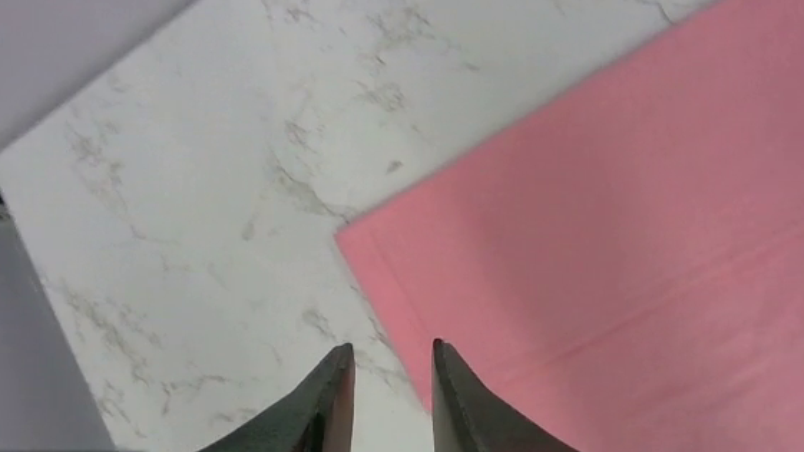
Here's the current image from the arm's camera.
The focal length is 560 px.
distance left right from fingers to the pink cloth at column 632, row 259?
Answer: Right by 5.4 inches
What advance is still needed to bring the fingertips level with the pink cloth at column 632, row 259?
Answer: 5.4 inches
